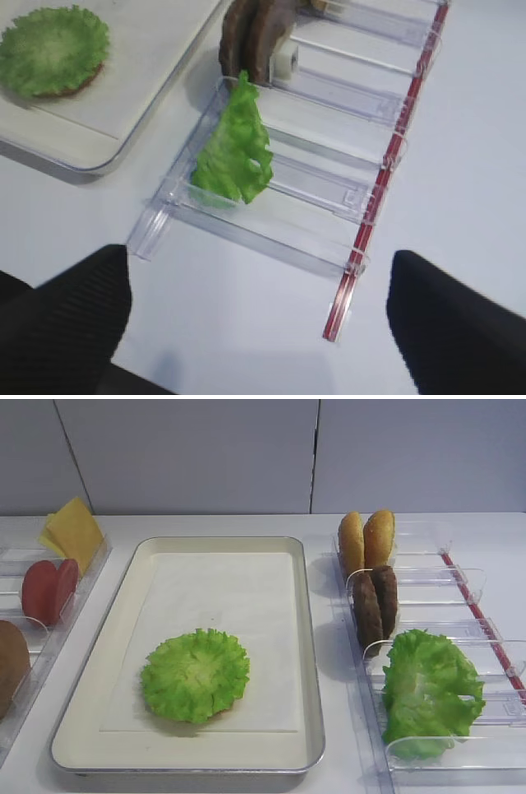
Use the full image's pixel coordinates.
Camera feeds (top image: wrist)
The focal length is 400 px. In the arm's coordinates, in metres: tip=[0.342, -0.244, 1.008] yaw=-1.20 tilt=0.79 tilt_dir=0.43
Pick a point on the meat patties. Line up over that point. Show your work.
Meat patties: at (255, 37)
Spot straight below the gripper: (276, 324)
Offset right in the image ≈ -0.013 m
Offset up in the image ≈ 0.217 m
Image right, in the arm's axes = (cos(yaw), sin(yaw)) = (cos(-1.20), sin(-1.20)) = (0.362, -0.932)
Image up, in the arm's axes = (-sin(yaw), cos(yaw)) = (0.932, 0.362)
Move = offset right · image right + offset up · image up = -0.013 · (0.362, -0.932) + 0.217 · (0.932, 0.362) = (0.198, 0.091) m
Goal = tip + move = (0.342, -0.244) + (0.198, 0.091) = (0.540, -0.153) m
Distance to move = √(0.198² + 0.091²) = 0.218 m
Lined up before the move (within 0.02 m)? 0.218 ≥ 0.02, so no
